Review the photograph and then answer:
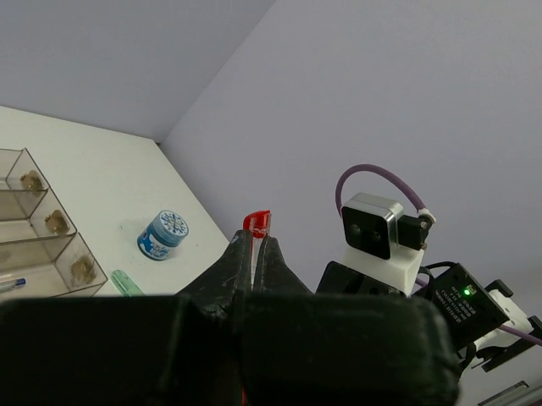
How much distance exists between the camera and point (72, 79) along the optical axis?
0.65 meters

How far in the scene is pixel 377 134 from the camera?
2.406ft

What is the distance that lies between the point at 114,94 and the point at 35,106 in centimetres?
15.7

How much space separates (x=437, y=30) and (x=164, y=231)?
670 mm

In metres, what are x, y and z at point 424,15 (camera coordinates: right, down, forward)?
(0.320, -0.397, 0.684)

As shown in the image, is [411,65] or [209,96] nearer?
[411,65]

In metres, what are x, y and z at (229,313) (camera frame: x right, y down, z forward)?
(-0.008, 0.021, 0.066)

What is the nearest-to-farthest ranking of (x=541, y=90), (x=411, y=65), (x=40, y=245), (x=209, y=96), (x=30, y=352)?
(x=30, y=352) → (x=40, y=245) → (x=541, y=90) → (x=411, y=65) → (x=209, y=96)

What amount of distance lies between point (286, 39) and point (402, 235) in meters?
0.72

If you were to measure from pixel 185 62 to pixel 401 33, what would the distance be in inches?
19.46

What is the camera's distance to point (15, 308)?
3.3cm

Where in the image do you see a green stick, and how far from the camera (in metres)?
[128, 283], 0.506 metres

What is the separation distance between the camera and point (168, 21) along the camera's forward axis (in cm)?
68.0

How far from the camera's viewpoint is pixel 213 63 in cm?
86.1

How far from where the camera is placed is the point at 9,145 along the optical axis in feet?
1.79

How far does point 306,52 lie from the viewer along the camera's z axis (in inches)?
31.35

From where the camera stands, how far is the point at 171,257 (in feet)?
2.10

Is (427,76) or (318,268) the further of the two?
(318,268)
